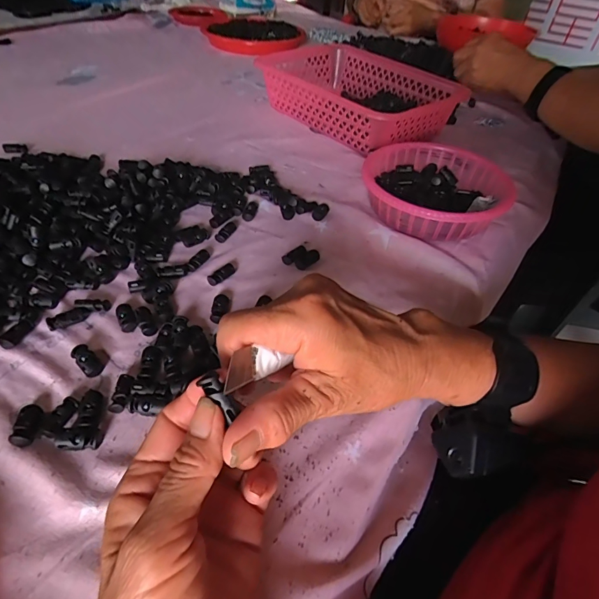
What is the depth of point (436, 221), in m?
0.450
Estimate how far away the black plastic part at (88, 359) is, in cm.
30.8
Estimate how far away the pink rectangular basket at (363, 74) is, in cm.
64.4
